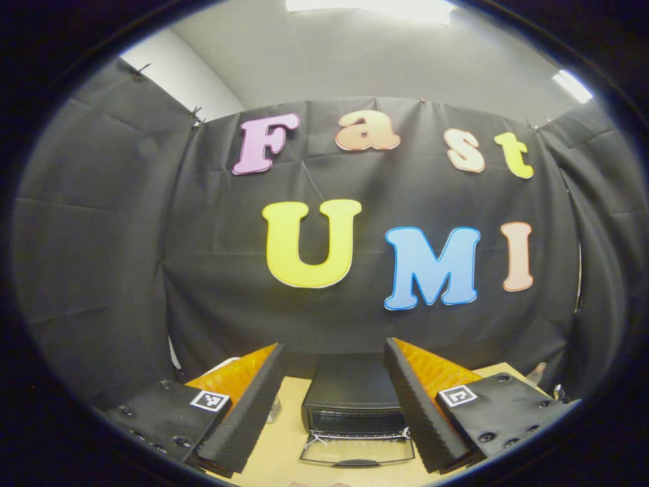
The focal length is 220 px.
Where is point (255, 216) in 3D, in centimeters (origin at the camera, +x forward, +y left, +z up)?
(78.7, 26.1, 11.5)

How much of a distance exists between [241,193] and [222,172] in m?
0.170

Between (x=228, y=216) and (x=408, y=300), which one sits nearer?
(x=408, y=300)

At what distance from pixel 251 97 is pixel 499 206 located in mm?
2745

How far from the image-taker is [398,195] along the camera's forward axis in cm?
72.2

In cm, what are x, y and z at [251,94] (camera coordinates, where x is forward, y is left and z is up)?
(187.3, 87.1, 200.5)

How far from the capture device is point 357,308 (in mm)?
694

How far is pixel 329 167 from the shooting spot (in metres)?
0.771

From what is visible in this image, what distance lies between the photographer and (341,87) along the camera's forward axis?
1757 mm

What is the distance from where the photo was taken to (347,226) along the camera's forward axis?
28.53 inches

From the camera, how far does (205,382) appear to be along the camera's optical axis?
3.19 inches

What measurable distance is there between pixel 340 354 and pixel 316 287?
0.298 metres

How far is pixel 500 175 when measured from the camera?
65.2 cm

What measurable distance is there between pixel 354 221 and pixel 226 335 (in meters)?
0.717

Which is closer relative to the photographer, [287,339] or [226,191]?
[287,339]

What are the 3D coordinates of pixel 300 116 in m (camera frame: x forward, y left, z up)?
(0.813, 0.111, 0.651)

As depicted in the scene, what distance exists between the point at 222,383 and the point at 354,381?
500 mm

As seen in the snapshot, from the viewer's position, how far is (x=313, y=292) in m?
0.718

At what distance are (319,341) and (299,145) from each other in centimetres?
86.1

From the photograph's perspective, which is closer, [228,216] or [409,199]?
[409,199]

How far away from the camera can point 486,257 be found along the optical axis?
25.44 inches
